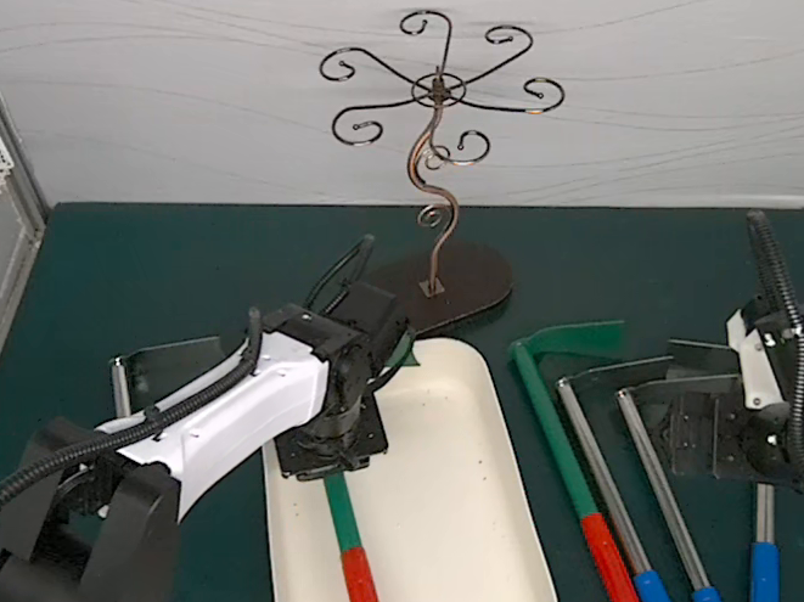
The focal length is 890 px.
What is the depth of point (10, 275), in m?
1.208
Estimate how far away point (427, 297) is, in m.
1.126
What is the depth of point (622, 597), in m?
0.877
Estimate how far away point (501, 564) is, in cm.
91.4
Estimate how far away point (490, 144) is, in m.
0.837
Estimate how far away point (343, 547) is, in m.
0.847
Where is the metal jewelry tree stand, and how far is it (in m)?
(436, 86), 0.909 m
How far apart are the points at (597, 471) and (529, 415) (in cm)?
10.9
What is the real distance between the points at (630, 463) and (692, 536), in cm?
10.6
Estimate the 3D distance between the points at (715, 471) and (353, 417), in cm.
29.8
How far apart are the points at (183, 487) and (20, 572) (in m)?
0.106
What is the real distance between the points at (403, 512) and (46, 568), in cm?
50.0
